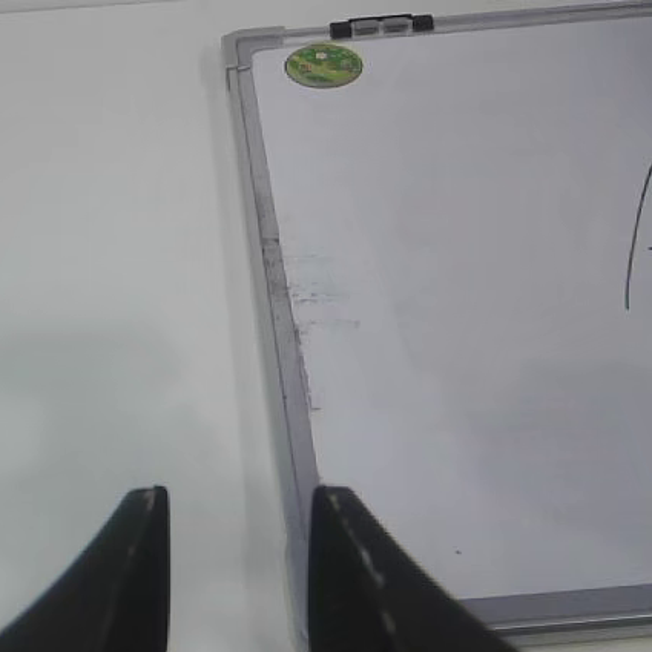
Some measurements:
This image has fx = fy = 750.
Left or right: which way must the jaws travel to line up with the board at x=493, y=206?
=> Right
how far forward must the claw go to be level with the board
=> 13.7 inches
